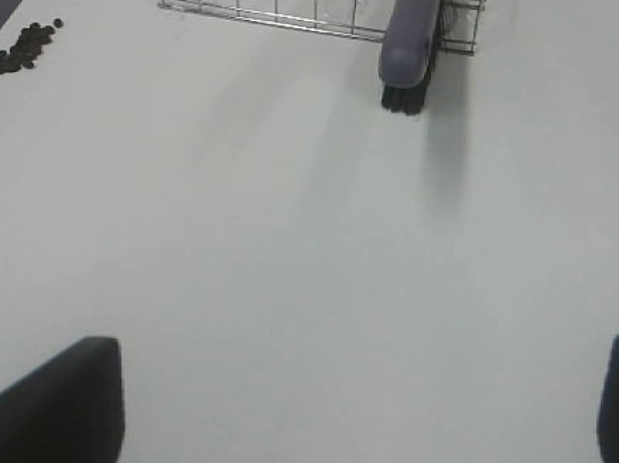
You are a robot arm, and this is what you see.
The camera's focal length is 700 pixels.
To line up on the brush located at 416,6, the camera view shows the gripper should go up.
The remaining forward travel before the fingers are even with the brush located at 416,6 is 40 cm.
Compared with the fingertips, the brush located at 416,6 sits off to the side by 4 cm to the right.
